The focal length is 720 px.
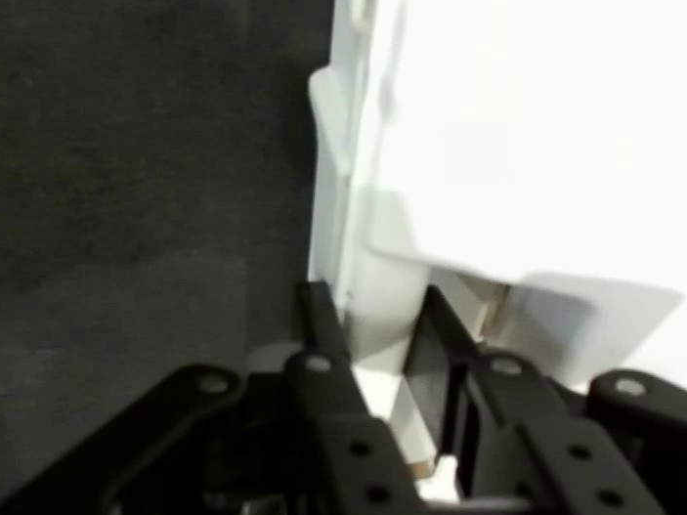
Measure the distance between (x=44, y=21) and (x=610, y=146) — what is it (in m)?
0.115

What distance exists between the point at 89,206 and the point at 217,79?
2.01 inches

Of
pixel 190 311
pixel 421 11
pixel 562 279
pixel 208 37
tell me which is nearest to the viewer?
pixel 421 11

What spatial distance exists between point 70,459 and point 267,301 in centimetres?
13.6

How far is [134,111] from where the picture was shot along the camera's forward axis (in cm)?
17.0

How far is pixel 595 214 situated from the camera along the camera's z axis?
0.424 feet

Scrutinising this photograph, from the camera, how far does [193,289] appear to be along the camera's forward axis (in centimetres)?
21.8

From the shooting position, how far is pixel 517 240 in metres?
0.133

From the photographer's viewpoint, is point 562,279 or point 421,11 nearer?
point 421,11

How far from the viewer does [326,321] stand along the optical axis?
0.484ft

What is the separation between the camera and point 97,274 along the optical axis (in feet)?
0.671

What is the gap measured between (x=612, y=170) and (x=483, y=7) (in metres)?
0.036

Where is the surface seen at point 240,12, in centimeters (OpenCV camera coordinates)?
(-2.3, -5.5, 15.9)

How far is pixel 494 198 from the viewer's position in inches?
5.06

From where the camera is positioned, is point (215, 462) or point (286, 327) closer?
point (215, 462)

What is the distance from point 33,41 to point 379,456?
0.387ft

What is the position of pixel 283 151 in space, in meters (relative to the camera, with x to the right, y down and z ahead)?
(-0.016, -0.028, 0.189)

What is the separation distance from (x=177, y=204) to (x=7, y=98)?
5.3 centimetres

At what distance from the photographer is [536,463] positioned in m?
0.099

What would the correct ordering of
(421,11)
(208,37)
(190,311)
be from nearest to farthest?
1. (421,11)
2. (208,37)
3. (190,311)

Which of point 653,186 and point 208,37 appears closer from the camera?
point 653,186

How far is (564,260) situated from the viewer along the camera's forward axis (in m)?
0.135

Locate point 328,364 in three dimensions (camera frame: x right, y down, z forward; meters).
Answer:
(-0.003, 0.019, 0.127)
